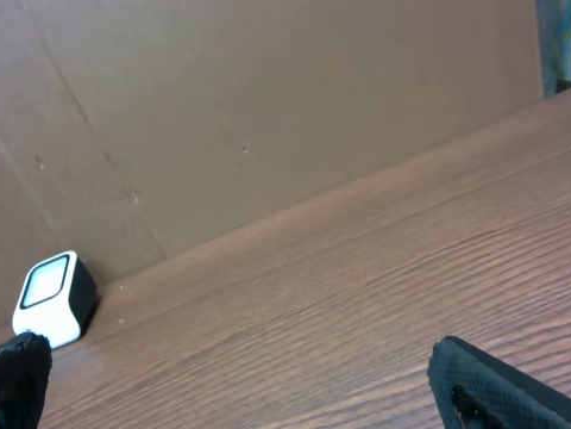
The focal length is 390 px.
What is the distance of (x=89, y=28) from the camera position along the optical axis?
504 millimetres

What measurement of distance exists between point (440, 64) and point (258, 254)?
402 millimetres

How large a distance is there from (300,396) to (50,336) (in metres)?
0.39

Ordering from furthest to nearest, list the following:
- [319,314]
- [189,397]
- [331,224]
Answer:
[331,224]
[319,314]
[189,397]

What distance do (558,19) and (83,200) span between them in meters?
0.79

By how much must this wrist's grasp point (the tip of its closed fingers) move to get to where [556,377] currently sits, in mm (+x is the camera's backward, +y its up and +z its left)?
(-173, -71, -184)

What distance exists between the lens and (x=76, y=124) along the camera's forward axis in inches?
21.51

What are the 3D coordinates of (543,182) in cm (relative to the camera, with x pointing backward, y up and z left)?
(-46.1, 3.6, -28.9)

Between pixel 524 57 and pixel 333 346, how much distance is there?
0.56 metres

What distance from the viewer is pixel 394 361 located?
0.32 m

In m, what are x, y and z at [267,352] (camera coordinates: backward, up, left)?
(-0.375, -0.133, 0.019)

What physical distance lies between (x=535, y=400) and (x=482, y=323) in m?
0.29

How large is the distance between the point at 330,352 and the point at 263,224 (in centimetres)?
31.0

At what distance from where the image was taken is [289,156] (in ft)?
2.04

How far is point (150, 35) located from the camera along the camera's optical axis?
1.711 ft

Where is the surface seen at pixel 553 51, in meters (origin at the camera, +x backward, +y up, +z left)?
(-0.640, 0.254, -0.417)

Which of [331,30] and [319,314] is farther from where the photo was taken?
[331,30]

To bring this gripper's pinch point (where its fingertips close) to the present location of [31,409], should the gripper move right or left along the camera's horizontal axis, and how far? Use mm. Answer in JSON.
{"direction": "left", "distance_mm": 48}

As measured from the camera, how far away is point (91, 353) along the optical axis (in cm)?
47.4

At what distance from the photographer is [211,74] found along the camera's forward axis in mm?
556

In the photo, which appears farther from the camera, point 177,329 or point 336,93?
point 336,93

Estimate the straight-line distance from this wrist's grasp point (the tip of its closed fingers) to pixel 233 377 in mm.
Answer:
292

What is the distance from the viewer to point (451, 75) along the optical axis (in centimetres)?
62.1

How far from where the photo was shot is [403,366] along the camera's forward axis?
0.31 meters

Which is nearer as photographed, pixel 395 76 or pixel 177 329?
pixel 177 329

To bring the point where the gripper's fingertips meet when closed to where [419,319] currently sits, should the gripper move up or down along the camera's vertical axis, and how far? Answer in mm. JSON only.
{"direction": "down", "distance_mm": 57}

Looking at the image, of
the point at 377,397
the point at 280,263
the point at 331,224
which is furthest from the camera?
the point at 331,224
